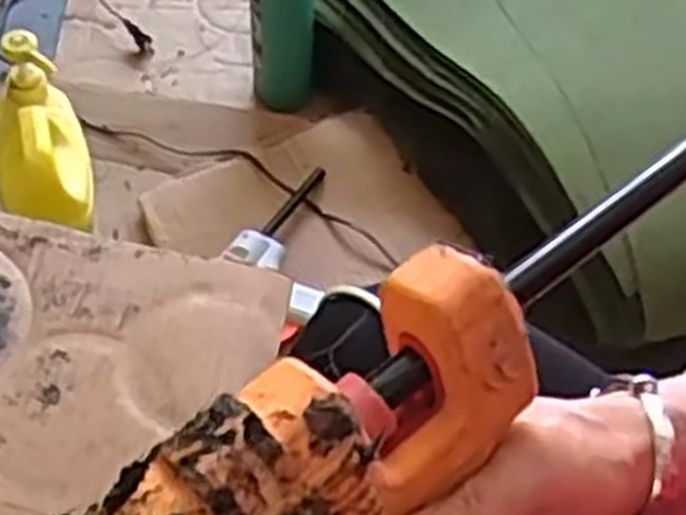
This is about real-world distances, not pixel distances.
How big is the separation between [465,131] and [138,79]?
0.388m

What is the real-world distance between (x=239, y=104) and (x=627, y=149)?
0.414 m

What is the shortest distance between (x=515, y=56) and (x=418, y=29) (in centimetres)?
11.0

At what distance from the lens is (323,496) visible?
10.22 inches

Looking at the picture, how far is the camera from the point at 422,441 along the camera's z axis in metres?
0.283

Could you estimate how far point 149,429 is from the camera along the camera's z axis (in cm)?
55.5

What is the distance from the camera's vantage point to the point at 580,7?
42.94 inches

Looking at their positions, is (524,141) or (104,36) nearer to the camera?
(524,141)

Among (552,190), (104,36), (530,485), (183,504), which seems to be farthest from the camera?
(104,36)

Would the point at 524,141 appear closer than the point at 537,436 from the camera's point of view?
No

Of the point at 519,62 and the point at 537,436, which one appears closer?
the point at 537,436

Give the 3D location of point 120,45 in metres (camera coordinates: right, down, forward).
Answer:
(-0.249, -0.238, 1.206)

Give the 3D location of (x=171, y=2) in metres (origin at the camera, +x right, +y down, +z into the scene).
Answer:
(-0.203, -0.302, 1.268)

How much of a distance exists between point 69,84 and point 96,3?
0.140m

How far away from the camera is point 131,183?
109.4cm

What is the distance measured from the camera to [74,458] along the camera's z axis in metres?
0.546

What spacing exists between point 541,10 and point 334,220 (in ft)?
0.971

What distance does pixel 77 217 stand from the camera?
33.13 inches

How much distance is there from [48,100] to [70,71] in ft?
1.072

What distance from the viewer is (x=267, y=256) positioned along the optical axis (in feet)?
3.301

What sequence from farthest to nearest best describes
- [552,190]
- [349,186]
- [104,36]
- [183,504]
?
1. [104,36]
2. [349,186]
3. [552,190]
4. [183,504]

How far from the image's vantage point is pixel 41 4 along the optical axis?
125.7cm

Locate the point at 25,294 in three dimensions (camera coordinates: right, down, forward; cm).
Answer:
(-17.5, 2.0, 59.9)
